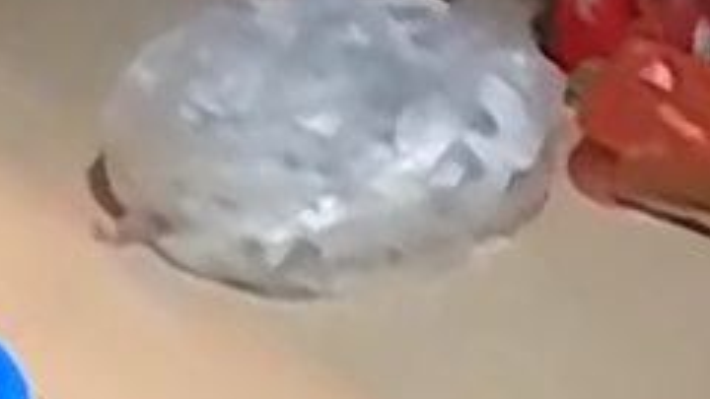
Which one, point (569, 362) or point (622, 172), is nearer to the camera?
point (569, 362)

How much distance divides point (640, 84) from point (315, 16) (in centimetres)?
31.4

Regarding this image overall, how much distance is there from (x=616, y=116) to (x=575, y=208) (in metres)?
0.101

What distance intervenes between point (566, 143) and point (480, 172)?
93 mm

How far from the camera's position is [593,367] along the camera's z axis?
1.562 meters

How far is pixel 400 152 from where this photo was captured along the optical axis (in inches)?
66.65

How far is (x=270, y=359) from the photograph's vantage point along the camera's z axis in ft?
5.168

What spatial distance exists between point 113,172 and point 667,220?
0.518m

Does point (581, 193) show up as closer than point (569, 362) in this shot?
No

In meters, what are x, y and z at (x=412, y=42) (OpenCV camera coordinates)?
(0.054, -0.146, 1.735)

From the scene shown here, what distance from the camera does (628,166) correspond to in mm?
1751

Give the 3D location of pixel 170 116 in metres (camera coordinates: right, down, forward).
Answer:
(-0.172, -0.077, 1.734)

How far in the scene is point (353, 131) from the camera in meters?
1.696

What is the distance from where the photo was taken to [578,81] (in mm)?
1851

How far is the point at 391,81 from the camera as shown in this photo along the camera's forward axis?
169.6cm

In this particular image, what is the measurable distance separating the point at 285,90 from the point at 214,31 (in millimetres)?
103

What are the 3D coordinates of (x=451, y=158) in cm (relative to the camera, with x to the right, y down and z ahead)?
(8.7, -3.7, 169.1)

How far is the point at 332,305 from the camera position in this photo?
1.685m

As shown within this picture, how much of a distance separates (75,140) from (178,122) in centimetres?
12.2

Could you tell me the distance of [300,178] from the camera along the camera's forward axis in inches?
65.74
